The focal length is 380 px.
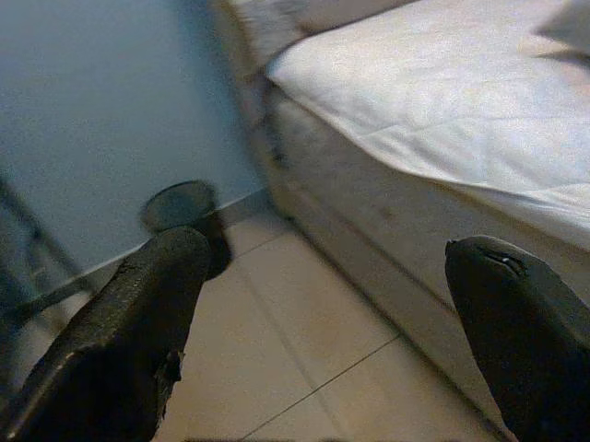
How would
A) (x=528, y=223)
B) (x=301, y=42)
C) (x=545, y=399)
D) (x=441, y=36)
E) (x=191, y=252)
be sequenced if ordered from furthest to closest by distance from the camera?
(x=301, y=42) > (x=441, y=36) > (x=528, y=223) > (x=191, y=252) > (x=545, y=399)

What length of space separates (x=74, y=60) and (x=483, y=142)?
96.8 centimetres

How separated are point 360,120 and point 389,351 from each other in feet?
1.758

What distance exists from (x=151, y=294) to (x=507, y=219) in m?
0.470

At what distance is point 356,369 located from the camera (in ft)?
2.822

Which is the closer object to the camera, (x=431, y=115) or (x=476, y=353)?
(x=476, y=353)

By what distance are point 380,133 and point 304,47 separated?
0.418 m

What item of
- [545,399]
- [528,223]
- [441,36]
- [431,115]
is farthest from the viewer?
[441,36]

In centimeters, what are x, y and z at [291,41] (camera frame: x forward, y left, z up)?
(92.5, 1.8, 44.5)

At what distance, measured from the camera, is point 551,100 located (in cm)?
48.4

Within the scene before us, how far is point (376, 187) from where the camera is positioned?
2.231 ft

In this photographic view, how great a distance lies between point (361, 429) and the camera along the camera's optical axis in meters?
0.779

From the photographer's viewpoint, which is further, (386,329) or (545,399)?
(386,329)

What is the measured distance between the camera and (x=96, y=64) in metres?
0.956

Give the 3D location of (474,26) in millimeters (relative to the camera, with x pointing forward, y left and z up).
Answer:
(751, -353, 394)

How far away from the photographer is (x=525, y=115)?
479 millimetres

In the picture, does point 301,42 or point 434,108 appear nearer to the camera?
point 434,108

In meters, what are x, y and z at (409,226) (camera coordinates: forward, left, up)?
(0.641, -0.189, -0.008)

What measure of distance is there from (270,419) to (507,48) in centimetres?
86.2

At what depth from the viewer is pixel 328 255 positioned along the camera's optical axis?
3.642 ft

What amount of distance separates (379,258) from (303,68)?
1.490 ft

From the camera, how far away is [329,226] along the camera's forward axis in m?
0.979

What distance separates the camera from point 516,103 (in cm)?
50.2
